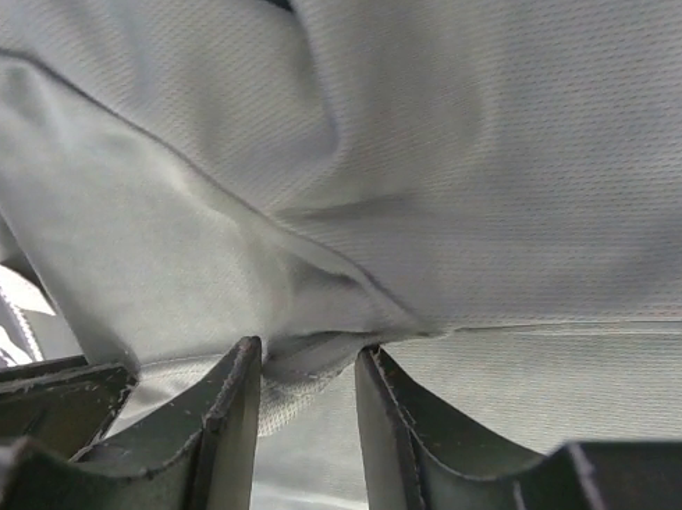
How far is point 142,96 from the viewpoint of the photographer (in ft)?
0.429

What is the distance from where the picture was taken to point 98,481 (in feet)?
0.131

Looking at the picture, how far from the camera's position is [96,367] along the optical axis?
0.199m

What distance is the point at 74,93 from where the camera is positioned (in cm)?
14.2

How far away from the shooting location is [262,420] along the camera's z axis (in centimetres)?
17.0

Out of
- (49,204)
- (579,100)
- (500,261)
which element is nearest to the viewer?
(579,100)

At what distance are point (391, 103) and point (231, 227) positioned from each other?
6.1 cm

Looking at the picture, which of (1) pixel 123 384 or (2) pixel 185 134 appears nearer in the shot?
(2) pixel 185 134

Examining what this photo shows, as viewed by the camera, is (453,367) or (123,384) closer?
(453,367)

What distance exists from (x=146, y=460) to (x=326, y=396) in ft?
0.389

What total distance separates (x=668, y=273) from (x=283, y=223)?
3.49 inches

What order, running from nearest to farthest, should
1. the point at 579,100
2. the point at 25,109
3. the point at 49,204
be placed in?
1. the point at 579,100
2. the point at 25,109
3. the point at 49,204

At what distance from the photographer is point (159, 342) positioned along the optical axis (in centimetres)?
19.9

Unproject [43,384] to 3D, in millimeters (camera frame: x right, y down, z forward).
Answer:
(-100, 44, 176)

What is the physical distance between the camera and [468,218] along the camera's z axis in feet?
0.429

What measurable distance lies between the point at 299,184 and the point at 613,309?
7.8 centimetres

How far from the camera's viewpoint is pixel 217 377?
0.365 feet

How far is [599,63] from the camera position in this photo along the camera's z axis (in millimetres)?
108

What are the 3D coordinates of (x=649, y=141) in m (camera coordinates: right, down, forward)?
(0.061, -0.022, 0.111)

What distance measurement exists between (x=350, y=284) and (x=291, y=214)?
26mm

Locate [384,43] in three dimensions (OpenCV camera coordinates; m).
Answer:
(0.009, -0.044, 0.116)

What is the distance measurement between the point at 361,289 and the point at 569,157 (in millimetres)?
60

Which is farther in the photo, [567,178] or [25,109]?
[25,109]
